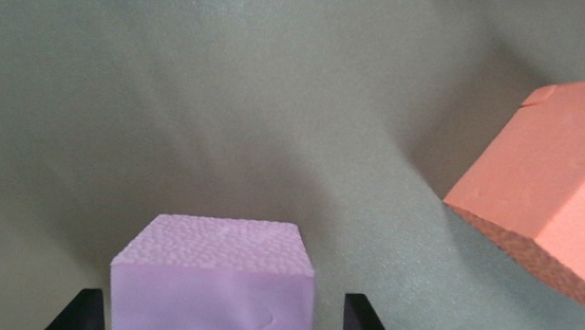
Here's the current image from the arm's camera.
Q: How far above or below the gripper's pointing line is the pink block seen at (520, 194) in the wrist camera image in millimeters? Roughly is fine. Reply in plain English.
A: Move 53 millimeters up.
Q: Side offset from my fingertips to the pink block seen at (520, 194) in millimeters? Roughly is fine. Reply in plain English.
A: Probably 102 millimeters right.
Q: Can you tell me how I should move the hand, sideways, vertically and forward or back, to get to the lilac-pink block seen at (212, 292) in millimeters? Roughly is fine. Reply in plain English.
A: The move is 1 millimeter left, 27 millimeters up and 42 millimeters back.
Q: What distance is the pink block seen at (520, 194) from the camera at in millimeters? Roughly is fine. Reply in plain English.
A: About 137 millimeters from the camera.
